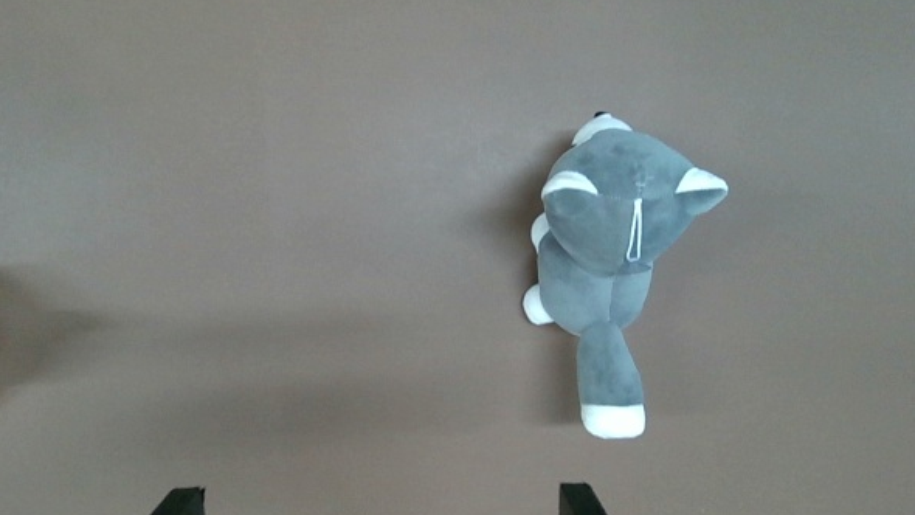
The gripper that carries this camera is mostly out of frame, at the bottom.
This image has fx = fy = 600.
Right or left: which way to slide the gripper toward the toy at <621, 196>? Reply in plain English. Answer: To center on the toy at <621, 196>, the arm must translate right.
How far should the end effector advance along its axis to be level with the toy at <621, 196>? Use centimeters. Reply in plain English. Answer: The axial distance from the jaws to the toy at <621, 196> is 29.1 centimeters.
